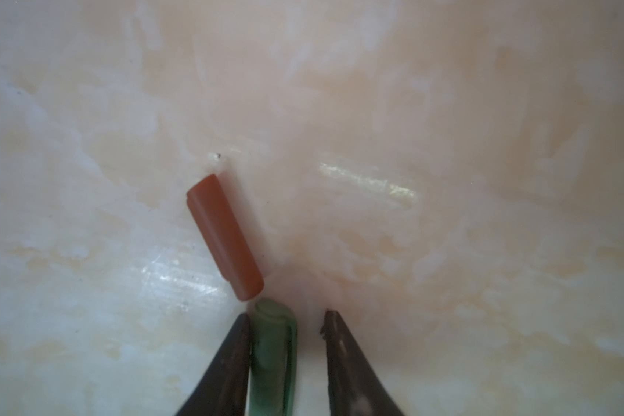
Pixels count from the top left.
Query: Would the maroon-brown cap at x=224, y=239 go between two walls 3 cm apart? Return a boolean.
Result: true
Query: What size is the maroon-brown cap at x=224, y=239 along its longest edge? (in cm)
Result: Best guess, 4.3 cm.
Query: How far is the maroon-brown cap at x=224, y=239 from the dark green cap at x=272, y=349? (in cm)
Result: About 4.2 cm.
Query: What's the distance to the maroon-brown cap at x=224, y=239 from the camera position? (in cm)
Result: The camera is 8.7 cm from the maroon-brown cap at x=224, y=239.
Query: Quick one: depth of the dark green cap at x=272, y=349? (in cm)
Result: Around 9.0 cm.
